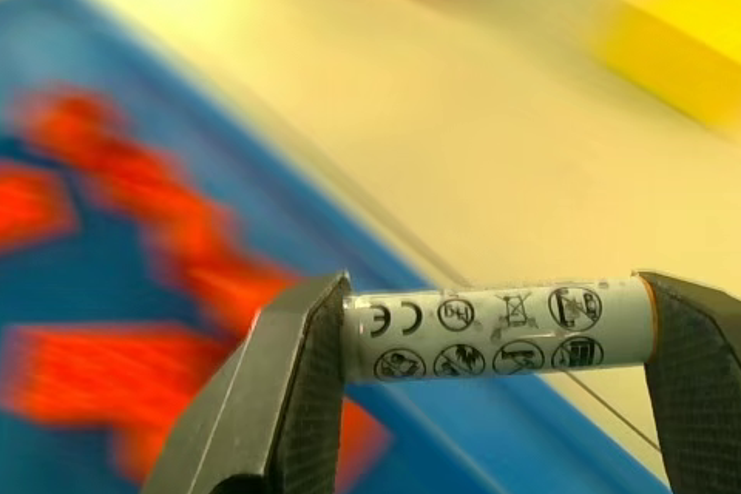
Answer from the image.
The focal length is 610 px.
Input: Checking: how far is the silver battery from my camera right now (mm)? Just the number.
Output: 90
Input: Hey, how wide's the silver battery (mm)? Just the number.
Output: 13
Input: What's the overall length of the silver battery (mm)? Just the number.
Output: 46
